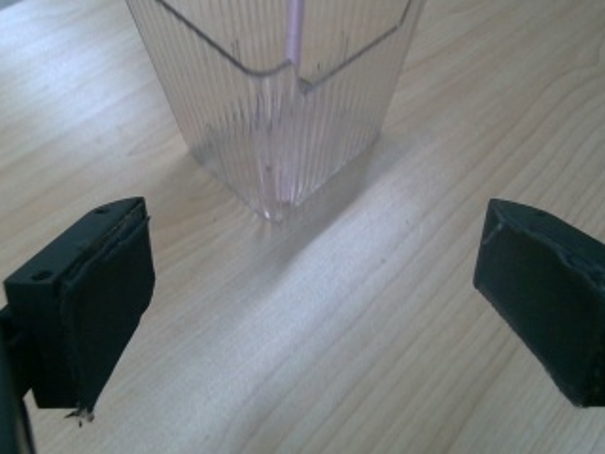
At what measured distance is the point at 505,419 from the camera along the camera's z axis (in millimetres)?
183

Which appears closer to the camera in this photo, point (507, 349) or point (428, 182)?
point (507, 349)

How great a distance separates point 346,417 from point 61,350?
0.15 m

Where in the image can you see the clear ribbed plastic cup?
[275, 97]

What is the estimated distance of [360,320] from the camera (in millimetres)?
204

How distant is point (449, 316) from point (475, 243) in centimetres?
4.7

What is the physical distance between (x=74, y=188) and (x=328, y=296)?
16.3 cm

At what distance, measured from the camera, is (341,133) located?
213mm

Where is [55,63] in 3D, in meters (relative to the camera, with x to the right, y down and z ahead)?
(-0.184, -0.122, 0.298)

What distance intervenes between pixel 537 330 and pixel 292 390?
13.1 centimetres

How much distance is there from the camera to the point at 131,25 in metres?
0.32

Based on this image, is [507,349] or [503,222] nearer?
[503,222]

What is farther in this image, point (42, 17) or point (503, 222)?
point (42, 17)

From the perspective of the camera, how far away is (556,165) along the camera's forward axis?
0.840 feet

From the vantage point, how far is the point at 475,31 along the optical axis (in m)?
0.32

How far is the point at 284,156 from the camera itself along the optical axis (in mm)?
184

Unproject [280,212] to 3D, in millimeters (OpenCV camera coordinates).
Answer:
(-12, -8, 227)

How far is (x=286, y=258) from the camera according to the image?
22.0cm
